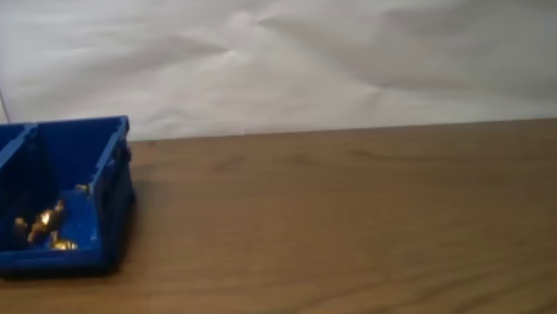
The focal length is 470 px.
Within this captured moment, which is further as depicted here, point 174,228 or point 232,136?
point 232,136

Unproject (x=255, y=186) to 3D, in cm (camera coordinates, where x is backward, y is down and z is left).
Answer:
(-49.6, 3.2, 2.5)

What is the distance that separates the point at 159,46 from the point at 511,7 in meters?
0.391

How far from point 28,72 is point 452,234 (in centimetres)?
48.8

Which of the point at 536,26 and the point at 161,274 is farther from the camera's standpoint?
the point at 536,26

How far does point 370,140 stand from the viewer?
23.50 inches

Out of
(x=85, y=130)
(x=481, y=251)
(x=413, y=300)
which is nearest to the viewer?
(x=413, y=300)

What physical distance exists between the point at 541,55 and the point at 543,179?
0.166 m

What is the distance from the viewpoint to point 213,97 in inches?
22.50

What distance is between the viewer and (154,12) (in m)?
0.521

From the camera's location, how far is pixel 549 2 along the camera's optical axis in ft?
1.862

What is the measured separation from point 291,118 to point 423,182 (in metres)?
0.176

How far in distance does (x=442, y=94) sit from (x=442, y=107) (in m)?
0.017

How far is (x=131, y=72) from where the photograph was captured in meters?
0.547

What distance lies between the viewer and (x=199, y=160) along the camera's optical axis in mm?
553

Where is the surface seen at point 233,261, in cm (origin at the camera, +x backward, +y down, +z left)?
(-38.3, 8.6, 3.7)

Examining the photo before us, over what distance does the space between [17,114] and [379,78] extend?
0.441m

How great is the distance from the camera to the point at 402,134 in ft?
1.998

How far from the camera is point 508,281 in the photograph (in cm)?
36.8

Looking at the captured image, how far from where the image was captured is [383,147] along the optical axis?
0.580 meters

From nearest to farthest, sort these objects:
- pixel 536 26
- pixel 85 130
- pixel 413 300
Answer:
pixel 413 300 < pixel 85 130 < pixel 536 26

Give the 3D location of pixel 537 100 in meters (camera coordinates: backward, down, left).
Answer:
(-0.623, -0.067, -0.312)

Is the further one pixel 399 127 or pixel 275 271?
pixel 399 127
